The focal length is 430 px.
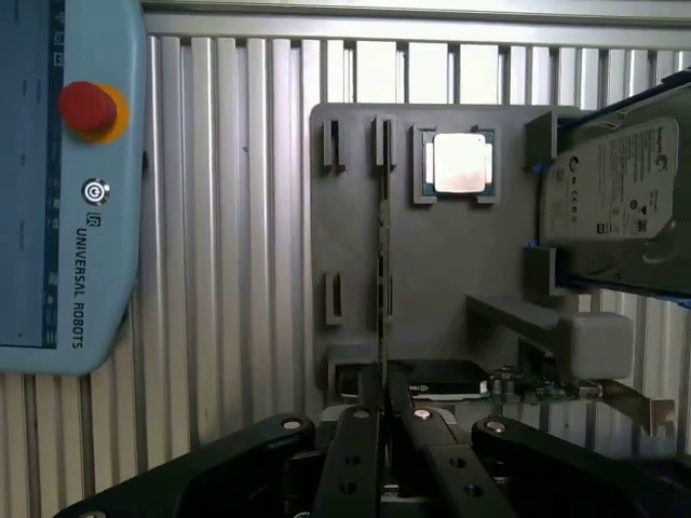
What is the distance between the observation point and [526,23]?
1.071 ft

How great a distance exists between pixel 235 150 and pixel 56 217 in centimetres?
12.7

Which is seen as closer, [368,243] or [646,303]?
[368,243]

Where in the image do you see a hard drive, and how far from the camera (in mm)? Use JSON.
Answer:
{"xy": [615, 206], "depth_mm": 239}

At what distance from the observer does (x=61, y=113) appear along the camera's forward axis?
247 mm

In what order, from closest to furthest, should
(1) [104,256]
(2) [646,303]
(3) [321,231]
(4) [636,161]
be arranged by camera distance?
(4) [636,161], (1) [104,256], (3) [321,231], (2) [646,303]

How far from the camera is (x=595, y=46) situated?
12.97 inches

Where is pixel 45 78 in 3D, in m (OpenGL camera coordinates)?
(-0.189, 0.118, -0.265)

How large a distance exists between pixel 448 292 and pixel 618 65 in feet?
0.74

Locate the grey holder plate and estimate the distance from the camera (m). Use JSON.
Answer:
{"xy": [454, 292], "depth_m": 0.323}

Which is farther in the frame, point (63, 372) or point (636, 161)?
point (63, 372)

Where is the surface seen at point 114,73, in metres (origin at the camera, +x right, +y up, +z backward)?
(-0.145, 0.120, -0.266)

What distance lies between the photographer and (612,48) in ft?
1.08

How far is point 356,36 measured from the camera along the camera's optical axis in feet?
1.04

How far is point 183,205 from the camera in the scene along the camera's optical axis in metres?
0.32

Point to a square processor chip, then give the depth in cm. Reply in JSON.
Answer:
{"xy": [463, 164], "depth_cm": 30.4}

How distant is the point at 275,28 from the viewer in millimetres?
313

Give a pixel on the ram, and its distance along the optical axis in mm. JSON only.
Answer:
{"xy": [383, 260], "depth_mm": 309}

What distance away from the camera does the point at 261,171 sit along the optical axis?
1.045ft

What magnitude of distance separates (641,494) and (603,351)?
12.8 cm

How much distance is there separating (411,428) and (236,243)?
244 mm
